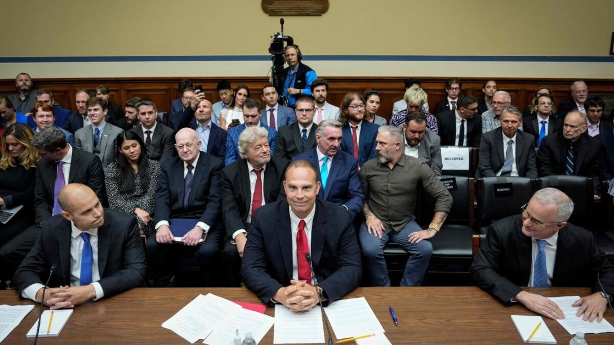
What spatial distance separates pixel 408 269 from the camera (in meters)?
2.98

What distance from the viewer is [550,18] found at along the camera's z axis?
6797mm

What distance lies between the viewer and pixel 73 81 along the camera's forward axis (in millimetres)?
6867

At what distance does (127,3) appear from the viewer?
6844mm

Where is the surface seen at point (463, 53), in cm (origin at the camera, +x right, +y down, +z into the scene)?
(267, -204, 688)

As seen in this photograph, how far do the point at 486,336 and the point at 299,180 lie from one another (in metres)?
1.09

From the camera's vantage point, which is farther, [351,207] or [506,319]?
[351,207]

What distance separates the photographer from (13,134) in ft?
11.3

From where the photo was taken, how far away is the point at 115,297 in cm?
195

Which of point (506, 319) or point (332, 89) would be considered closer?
point (506, 319)

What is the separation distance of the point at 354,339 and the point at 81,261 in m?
1.53

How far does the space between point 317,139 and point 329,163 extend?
0.24 metres

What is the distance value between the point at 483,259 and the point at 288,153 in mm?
2469

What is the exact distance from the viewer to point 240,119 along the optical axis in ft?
18.0

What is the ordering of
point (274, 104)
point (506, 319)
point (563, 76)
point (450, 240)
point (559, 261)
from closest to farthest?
point (506, 319) → point (559, 261) → point (450, 240) → point (274, 104) → point (563, 76)

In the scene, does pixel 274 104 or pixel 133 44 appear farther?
pixel 133 44

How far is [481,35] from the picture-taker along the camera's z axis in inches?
270

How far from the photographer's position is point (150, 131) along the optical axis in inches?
178

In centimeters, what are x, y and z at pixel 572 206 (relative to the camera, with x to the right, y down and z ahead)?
(128, 17, 195)

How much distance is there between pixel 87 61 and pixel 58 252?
5.85 metres

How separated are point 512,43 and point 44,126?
276 inches

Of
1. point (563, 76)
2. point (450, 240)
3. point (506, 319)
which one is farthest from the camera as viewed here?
point (563, 76)

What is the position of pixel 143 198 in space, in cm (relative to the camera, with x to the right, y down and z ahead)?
(-138, 22, 340)
